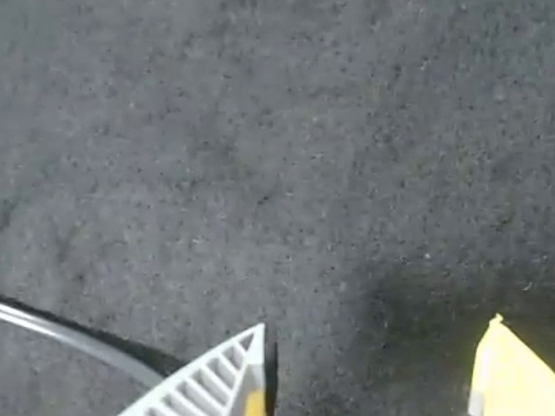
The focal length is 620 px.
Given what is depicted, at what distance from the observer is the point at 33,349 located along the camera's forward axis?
0.565ft

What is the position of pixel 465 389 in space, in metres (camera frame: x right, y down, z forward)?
(0.046, 0.044, 0.148)

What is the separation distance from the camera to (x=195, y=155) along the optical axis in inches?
6.26

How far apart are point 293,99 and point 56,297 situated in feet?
0.271

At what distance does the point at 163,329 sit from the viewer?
0.163 metres

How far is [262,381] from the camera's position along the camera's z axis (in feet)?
0.372

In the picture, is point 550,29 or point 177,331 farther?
point 177,331

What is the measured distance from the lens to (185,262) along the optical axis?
161mm

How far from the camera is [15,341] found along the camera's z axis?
6.82 inches

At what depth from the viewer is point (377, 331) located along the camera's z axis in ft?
0.497

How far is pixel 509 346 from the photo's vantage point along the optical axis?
0.114 m

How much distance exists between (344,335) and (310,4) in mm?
80

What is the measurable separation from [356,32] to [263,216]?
49 millimetres

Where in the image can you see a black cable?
(19, 316)

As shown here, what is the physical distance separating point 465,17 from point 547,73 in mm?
22

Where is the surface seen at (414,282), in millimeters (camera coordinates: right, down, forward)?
(33, 18, 149)

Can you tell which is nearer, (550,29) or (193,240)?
(550,29)
